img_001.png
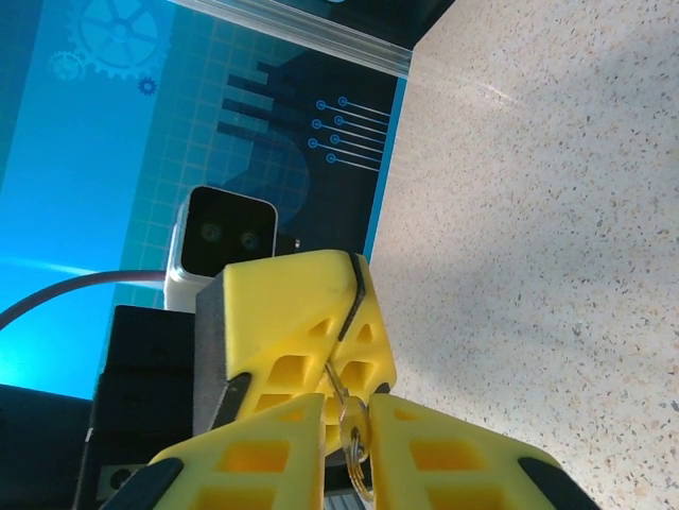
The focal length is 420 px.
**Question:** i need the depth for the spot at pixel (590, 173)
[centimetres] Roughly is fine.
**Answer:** 29

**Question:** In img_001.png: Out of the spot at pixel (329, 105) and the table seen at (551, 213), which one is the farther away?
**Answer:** spot at pixel (329, 105)

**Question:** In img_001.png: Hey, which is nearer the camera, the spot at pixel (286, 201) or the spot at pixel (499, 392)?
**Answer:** spot at pixel (499, 392)

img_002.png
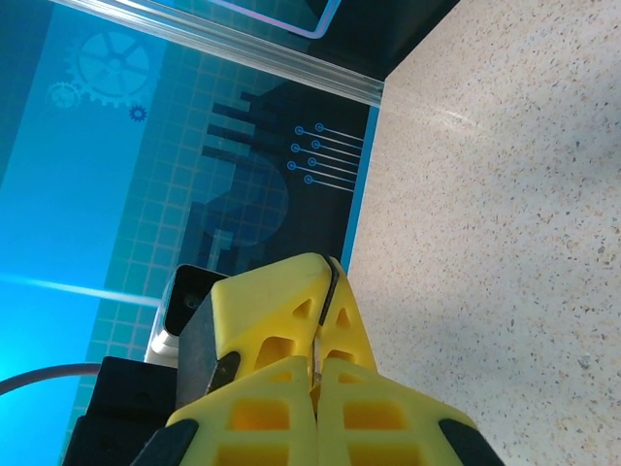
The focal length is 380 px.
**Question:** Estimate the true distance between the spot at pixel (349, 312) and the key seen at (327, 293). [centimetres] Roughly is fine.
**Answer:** 1

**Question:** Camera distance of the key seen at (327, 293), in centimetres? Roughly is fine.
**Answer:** 11

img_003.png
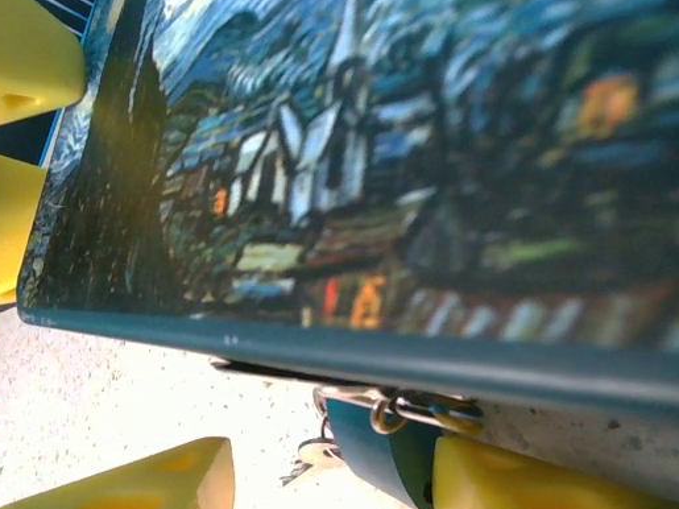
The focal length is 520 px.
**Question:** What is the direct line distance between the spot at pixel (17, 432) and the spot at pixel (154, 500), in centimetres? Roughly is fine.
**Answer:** 33

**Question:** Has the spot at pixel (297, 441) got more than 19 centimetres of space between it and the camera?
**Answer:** No.

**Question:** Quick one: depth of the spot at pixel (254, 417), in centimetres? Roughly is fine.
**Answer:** 16

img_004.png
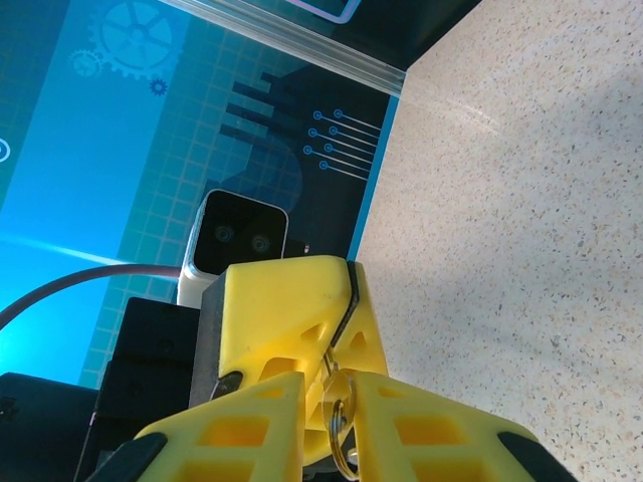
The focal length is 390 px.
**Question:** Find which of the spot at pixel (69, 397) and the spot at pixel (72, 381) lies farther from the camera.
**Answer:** spot at pixel (72, 381)

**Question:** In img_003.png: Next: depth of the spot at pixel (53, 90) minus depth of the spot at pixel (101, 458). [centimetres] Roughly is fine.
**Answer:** -13

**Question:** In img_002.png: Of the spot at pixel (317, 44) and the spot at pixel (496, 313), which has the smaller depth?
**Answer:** spot at pixel (496, 313)

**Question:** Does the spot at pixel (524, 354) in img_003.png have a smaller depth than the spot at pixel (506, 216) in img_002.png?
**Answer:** Yes.

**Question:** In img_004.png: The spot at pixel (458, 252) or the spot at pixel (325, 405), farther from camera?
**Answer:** spot at pixel (458, 252)

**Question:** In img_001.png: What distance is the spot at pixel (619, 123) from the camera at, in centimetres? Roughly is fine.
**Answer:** 27

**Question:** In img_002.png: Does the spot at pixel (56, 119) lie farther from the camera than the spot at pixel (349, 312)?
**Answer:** Yes.

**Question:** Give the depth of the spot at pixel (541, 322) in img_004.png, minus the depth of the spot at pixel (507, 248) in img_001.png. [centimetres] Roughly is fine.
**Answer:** -7

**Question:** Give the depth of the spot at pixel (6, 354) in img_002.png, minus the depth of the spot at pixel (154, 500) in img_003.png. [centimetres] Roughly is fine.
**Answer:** 54

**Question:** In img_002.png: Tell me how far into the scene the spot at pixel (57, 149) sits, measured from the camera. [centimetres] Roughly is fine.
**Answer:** 64

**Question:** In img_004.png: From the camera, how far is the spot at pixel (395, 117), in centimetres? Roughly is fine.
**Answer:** 73

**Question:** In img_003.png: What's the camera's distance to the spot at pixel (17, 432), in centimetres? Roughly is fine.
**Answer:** 33

